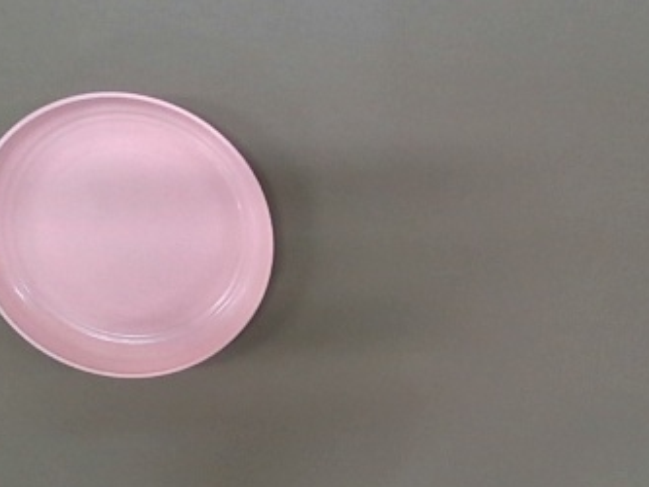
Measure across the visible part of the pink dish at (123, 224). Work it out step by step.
Actual size ≈ 19.6 cm
Edges: (120, 94), (120, 376)
Apparent size = 376 - 94 = 282 px
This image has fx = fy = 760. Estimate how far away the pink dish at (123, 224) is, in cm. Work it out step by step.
Depth = focal length * actual size / apparent size = 760 * 19.6 / 282 = 52.8 cm
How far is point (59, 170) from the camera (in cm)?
49.6
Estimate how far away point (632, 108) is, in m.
0.508
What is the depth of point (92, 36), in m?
0.470
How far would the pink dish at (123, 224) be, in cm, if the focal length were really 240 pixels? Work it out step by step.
Depth = focal length * actual size / apparent size = 240 * 19.6 / 282 = 16.7 cm
